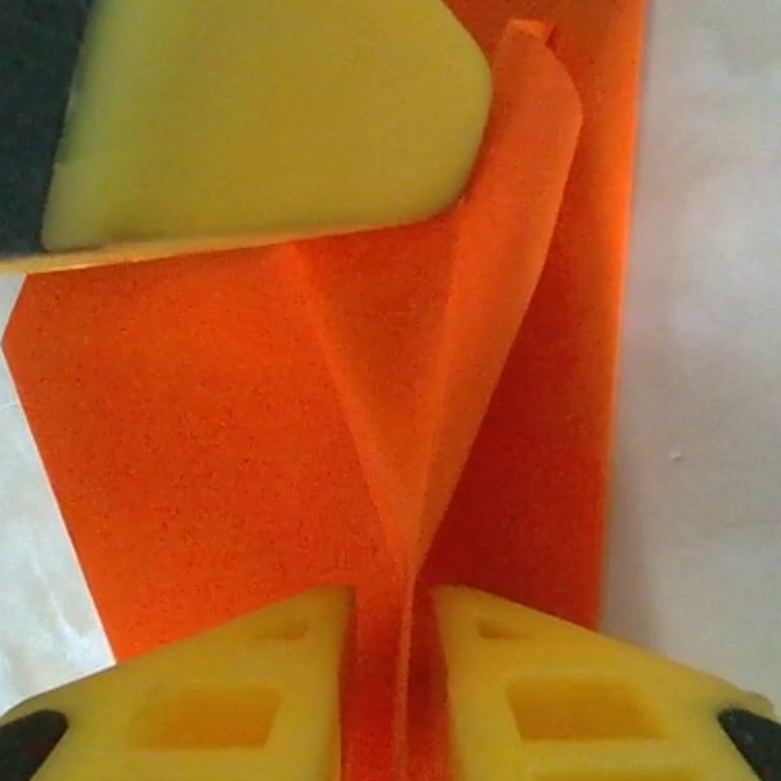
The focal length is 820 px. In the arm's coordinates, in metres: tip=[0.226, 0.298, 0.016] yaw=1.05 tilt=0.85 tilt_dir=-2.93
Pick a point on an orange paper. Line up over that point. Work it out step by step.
Orange paper: at (370, 410)
Where the gripper would land: (406, 624)
Error right in the picture ≈ -0.006 m
Error up in the picture ≈ 0.025 m
Picture right, in the arm's axes = (cos(yaw), sin(yaw)) = (cos(1.05), sin(1.05)) = (0.498, 0.867)
Picture up, in the arm's axes = (-sin(yaw), cos(yaw)) = (-0.867, 0.498)
Move = error right × picture right + error up × picture up = -0.006 × (0.498, 0.867) + 0.025 × (-0.867, 0.498) = (-0.025, 0.007) m
Target = tip + move = (0.226, 0.298) + (-0.025, 0.007) = (0.201, 0.305) m
Distance to move = √((-0.025)² + 0.007²) = 0.026 m
Already lined up (within 0.02 m)? 0.026 ≥ 0.02, so no
